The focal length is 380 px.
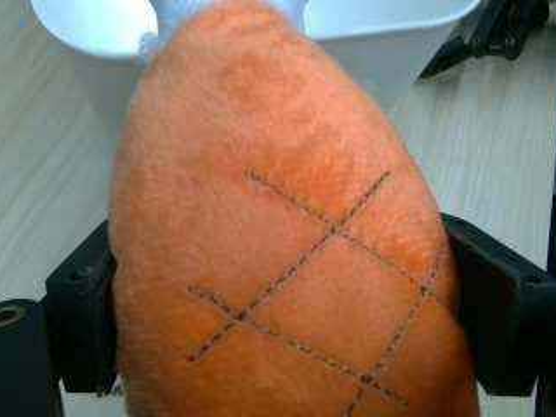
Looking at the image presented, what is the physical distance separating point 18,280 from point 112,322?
0.697 ft

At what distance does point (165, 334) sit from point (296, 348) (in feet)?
0.07

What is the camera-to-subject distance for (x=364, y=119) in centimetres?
7.5

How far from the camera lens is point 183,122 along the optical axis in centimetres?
6.9

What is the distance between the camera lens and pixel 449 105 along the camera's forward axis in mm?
330

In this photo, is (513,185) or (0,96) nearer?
(0,96)

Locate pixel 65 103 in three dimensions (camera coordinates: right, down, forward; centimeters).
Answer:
(-16.5, -8.1, 27.9)

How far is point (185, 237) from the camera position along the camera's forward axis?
0.06 m

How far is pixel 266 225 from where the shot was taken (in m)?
0.07

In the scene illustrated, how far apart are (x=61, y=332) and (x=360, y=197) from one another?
5.9 cm

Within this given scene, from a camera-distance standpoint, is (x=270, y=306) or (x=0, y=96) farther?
(x=0, y=96)

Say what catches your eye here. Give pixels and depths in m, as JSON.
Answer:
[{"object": "drumstick", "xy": [271, 252], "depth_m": 0.064}]

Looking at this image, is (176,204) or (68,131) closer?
(176,204)

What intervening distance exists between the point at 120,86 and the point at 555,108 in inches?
14.33

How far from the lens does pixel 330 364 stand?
64 millimetres

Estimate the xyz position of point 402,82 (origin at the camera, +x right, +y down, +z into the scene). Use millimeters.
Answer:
(60, -61, 189)

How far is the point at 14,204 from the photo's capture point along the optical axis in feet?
0.81

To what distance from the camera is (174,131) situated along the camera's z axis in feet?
0.23
